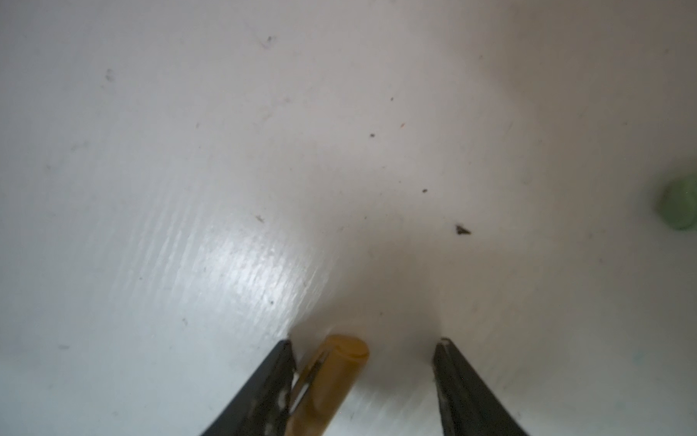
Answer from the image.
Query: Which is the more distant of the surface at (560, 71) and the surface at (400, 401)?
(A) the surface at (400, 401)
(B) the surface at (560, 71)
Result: (A)
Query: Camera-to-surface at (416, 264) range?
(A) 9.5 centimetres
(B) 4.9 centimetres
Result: (A)
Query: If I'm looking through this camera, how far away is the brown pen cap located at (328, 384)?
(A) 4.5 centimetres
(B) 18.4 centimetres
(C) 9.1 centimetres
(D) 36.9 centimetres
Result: (C)
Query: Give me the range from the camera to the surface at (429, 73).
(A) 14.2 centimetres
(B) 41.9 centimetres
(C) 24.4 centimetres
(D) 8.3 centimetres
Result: (D)
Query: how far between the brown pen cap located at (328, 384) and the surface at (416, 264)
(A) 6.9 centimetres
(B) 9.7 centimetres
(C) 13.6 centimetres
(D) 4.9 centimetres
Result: (D)
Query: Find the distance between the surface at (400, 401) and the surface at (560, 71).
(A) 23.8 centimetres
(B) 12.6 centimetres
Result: (B)
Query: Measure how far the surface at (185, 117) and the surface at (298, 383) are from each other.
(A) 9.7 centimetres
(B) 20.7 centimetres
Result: (A)
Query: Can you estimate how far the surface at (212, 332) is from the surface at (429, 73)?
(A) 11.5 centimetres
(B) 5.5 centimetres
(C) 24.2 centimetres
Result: (A)
